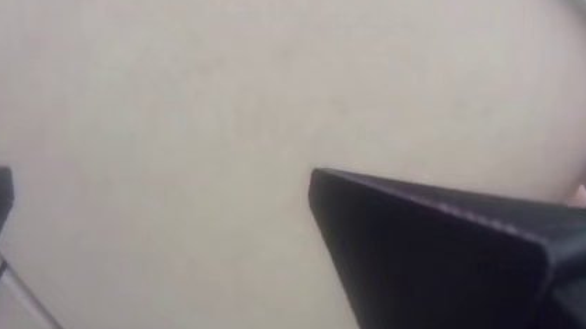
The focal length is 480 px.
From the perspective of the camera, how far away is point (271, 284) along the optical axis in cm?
26.2

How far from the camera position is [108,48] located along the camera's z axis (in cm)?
24.3

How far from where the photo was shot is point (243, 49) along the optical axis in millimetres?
228

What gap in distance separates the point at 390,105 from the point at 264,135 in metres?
0.063

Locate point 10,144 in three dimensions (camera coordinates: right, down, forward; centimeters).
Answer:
(-18.3, -0.7, 27.9)

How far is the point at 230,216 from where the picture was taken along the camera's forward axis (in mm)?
255

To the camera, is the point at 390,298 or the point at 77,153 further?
the point at 77,153

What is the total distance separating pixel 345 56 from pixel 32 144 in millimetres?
200

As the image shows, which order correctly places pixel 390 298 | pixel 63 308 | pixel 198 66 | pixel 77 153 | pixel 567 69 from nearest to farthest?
pixel 390 298 → pixel 567 69 → pixel 198 66 → pixel 77 153 → pixel 63 308

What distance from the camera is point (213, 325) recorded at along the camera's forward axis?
0.280 metres

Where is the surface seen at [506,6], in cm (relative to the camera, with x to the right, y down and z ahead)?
(10.1, -6.4, 19.7)

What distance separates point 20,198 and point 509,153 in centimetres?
29.7

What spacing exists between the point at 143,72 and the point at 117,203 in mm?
82

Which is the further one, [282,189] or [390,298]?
[282,189]

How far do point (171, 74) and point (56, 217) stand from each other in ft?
0.428

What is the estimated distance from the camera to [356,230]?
3.79 inches

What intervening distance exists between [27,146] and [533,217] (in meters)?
0.294

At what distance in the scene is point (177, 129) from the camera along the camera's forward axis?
0.248 metres

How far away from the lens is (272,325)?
271mm

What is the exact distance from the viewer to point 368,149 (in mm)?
230

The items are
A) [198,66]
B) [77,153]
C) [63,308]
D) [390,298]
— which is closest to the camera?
[390,298]

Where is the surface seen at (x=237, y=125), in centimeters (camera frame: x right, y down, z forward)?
(-2.8, -2.0, 24.0)
